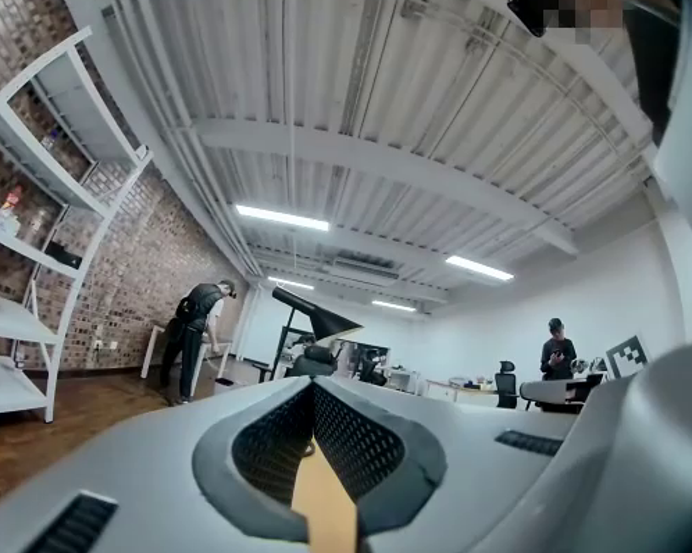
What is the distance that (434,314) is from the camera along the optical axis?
596.7cm

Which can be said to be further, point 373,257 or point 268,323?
point 268,323

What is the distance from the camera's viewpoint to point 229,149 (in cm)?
205.3

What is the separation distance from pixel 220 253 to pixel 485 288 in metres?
5.799

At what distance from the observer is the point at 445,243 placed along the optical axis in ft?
11.346

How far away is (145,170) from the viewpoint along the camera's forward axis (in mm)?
1447

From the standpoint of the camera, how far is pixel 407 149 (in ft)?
6.295

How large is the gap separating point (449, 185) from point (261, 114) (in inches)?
78.68

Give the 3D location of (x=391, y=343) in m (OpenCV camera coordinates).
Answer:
(1.271, 1.862, 5.745)

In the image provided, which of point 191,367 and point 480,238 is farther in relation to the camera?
point 480,238

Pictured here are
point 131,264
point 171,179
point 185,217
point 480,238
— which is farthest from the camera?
point 480,238

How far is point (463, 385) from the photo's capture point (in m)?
2.949

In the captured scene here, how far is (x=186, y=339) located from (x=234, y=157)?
7.509 ft

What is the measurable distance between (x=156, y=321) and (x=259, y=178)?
2475 millimetres

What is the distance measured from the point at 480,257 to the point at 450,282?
143.6 cm

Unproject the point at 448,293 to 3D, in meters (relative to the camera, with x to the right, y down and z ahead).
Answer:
(2.738, 0.470, 5.489)

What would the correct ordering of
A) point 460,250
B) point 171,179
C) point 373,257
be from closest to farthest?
point 171,179 → point 460,250 → point 373,257

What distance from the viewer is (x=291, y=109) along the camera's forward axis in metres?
1.279

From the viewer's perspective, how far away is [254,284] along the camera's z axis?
5.225m

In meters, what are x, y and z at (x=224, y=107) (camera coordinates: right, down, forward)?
(-1.168, -1.719, 1.540)

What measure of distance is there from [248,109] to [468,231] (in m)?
3.295

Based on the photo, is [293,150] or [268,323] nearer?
[293,150]

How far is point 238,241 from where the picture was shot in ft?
12.220
